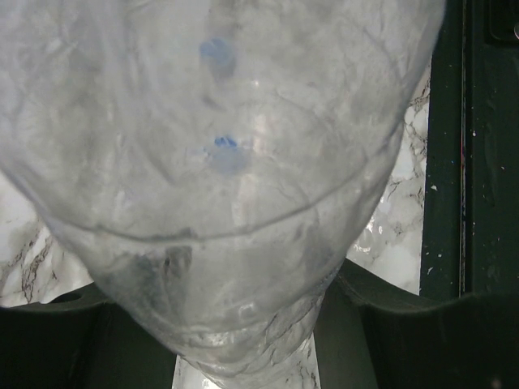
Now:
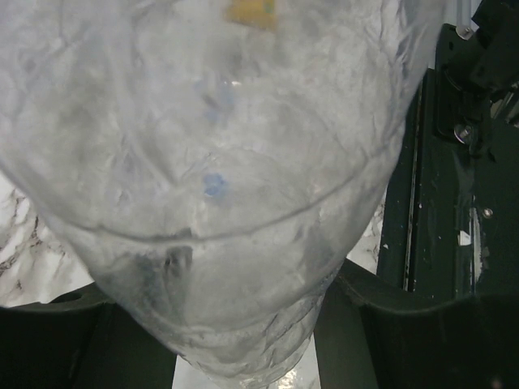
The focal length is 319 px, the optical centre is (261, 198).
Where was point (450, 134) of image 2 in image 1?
[508, 37]
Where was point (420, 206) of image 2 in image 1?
[474, 133]
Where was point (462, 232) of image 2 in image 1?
out of view
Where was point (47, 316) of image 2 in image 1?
on the gripper
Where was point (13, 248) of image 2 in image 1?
[43, 241]
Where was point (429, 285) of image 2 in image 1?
[492, 226]
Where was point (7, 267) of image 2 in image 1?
[41, 259]
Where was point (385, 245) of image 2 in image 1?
[433, 187]
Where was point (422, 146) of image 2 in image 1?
[471, 60]
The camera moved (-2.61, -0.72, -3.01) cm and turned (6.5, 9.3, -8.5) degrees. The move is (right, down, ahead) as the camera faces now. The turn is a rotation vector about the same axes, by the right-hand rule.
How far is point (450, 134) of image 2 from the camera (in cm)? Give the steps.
Match in image 1: (508, 37)
Lens distortion: small
Corrected for the turn = (508, 37) rotated by (-6.5, -9.3, 8.5) degrees = (441, 122)
Shift in y = 122 − 134 = -12 px
Pixels from centre = 122 − 198 = -76 px
Depth = (focal length × move down − pixels from centre × move ahead) / shift = (319 × (-0.72) − (-76) × (-3.01)) / (-12) = (-229.68 − 228.76) / (-12) = -458.44 / (-12) = 38.2 cm
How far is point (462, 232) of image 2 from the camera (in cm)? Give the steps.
Match in image 1: out of view, so can't triangulate
Estimated depth ≈ 33.1 cm
